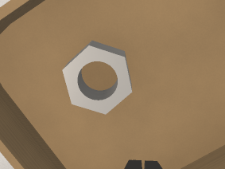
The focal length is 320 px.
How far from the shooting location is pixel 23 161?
19.2cm

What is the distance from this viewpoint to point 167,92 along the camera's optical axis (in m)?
0.22

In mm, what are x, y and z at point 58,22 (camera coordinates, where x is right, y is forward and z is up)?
(-34, 206, 39)

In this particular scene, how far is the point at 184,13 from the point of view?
20.2 cm

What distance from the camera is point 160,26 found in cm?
20.5

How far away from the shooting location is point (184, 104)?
219 millimetres

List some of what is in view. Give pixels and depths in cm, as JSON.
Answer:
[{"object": "tray", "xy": [189, 61], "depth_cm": 21.1}, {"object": "nut", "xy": [91, 95], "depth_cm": 20.5}]

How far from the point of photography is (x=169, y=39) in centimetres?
20.7

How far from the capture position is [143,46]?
209 mm

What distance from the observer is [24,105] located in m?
0.22

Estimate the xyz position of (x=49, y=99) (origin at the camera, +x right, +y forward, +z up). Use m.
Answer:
(-0.043, 0.221, -0.011)
